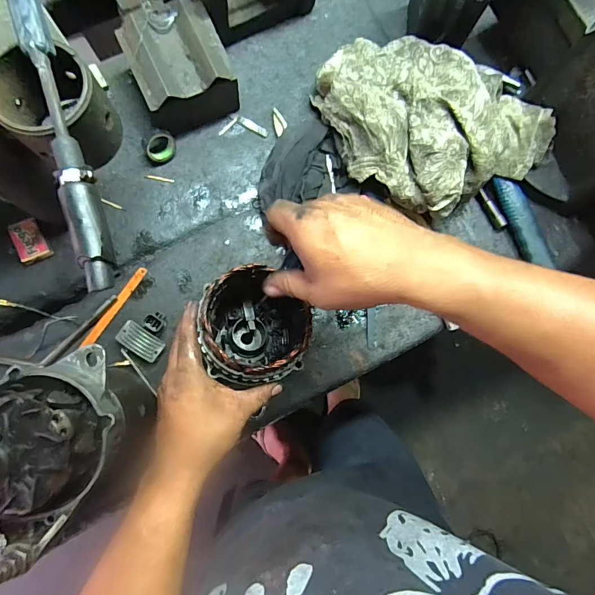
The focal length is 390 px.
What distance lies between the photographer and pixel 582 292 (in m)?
0.257

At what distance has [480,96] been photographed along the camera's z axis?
1.599ft

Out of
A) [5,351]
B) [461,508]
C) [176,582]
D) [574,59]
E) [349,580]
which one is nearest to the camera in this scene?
[349,580]

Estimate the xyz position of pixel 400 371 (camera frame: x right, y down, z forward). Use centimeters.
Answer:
(36.2, 25.7, 137.6)

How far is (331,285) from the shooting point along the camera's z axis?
0.967ft

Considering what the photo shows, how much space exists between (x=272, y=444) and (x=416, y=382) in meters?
0.538

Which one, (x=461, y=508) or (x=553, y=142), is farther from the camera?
(x=461, y=508)

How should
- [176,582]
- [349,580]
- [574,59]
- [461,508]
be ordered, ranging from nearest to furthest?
[349,580] → [176,582] → [574,59] → [461,508]

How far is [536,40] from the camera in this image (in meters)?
0.523

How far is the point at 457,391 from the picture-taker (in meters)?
1.363

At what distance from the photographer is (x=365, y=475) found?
0.586 metres

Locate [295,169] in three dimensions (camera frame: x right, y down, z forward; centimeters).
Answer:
(-0.3, -16.7, 51.2)

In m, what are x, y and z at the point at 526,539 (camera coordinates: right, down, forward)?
(0.833, 0.880, 1.430)

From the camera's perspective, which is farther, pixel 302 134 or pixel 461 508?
pixel 461 508

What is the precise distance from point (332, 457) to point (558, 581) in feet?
4.481

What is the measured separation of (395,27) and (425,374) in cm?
105.6

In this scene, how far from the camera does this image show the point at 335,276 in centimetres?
29.0

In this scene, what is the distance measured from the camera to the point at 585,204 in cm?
56.7

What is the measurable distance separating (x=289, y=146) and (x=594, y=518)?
1702 millimetres

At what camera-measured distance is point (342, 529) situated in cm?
34.7

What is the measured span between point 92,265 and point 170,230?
0.259m

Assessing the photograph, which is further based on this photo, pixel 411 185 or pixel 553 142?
pixel 553 142

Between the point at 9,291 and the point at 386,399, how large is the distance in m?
1.170
